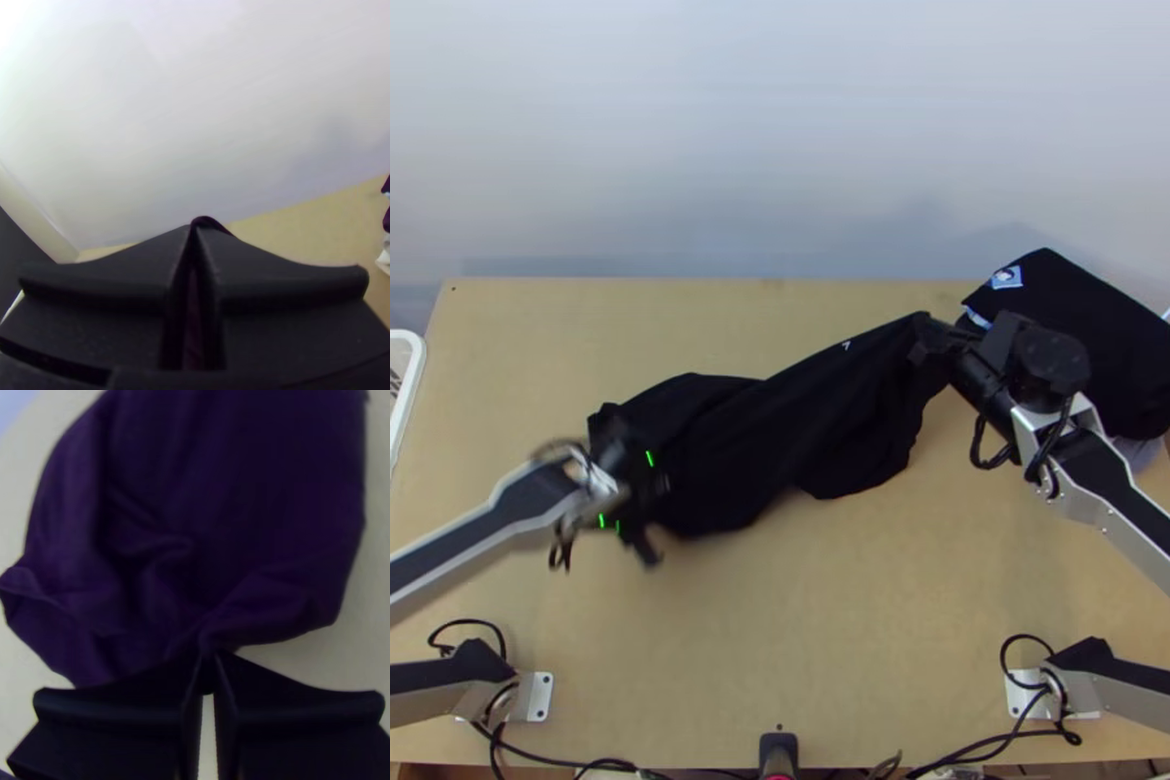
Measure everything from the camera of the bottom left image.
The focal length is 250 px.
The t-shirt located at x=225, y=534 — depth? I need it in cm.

15.4 cm

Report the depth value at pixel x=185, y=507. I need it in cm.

15.8 cm

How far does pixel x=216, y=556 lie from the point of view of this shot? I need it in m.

0.155 m

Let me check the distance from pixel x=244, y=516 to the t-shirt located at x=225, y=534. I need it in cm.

1.7 cm

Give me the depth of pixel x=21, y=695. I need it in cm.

18.6 cm

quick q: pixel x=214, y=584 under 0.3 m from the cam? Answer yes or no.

Yes

